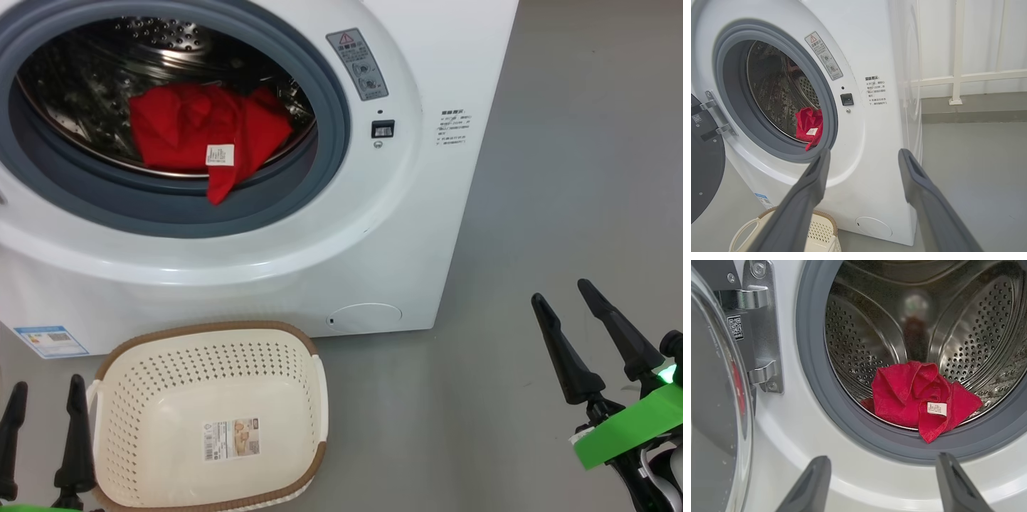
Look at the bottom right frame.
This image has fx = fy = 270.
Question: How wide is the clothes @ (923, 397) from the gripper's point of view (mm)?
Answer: 97 mm.

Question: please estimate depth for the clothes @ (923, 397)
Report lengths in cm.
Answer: 42.5 cm.

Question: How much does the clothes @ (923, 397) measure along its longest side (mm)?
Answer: 155 mm.

